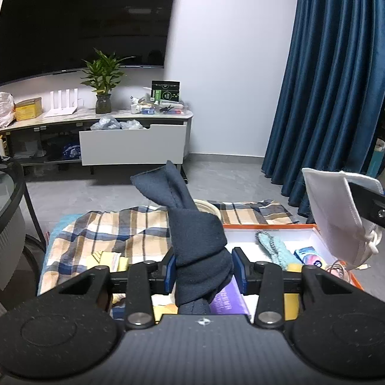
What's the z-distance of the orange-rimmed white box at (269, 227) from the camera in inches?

About 14.4 inches from the camera.

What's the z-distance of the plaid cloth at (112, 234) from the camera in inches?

About 14.4 inches from the camera.

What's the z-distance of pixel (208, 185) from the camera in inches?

About 49.3 inches from the camera.

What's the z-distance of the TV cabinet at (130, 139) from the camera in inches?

About 38.0 inches from the camera.

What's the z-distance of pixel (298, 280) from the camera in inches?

About 3.4 inches from the camera.

